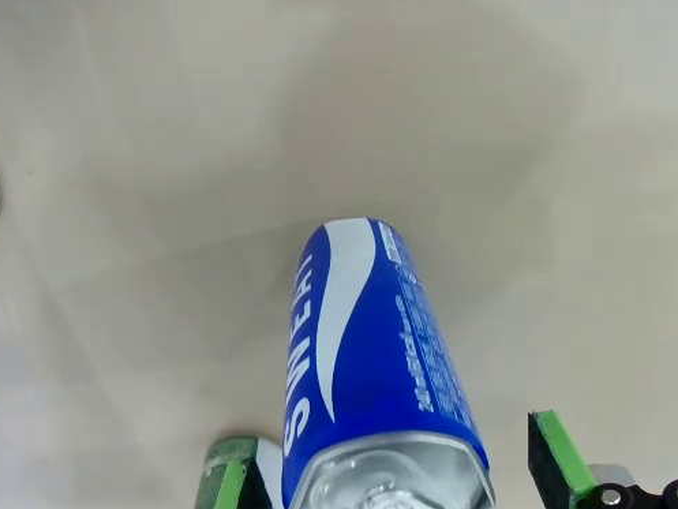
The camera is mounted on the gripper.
3D dist point (x=418, y=498) to point (x=514, y=130): 0.156 meters
3D dist point (x=561, y=134) to point (x=656, y=466): 0.276 meters
3D dist point (x=505, y=289) to point (x=602, y=367): 0.090 meters
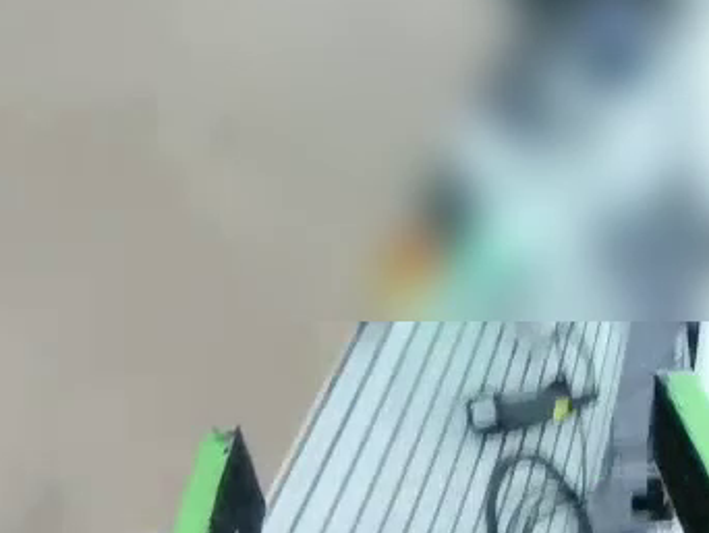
3D dist point (x=299, y=359) to point (x=77, y=216): 0.167 meters
3D dist point (x=156, y=314) to point (x=166, y=233): 0.048 meters
3D dist point (x=81, y=115) to point (x=44, y=160): 0.038 meters
